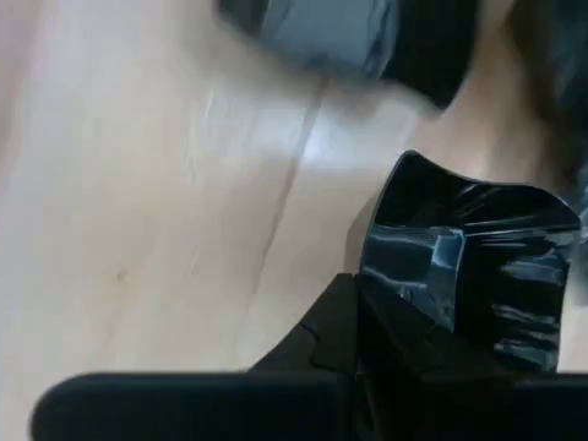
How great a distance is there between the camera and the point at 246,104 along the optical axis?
0.507ft

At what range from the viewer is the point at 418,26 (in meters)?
0.14

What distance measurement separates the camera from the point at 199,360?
16.2 centimetres

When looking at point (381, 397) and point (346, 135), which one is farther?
point (346, 135)

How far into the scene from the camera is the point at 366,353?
88mm

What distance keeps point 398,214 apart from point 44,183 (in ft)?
0.40

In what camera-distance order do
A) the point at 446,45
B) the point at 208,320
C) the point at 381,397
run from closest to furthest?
the point at 381,397 < the point at 446,45 < the point at 208,320

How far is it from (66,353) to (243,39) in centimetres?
13.1

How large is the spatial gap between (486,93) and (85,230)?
180 mm

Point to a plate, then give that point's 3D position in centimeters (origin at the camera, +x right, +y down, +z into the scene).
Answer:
(472, 276), at (6.3, 2.0, 13.9)

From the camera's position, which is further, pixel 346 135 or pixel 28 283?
pixel 346 135

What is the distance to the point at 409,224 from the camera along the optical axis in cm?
13.7

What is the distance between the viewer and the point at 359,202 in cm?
17.2

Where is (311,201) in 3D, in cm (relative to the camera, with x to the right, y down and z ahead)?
(0.8, -0.8, 16.6)

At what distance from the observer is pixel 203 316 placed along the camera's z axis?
0.526ft

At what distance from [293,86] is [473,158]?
0.09 metres

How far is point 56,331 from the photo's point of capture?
5.79 inches

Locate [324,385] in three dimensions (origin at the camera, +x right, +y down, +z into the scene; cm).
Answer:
(0.3, 1.5, 3.6)
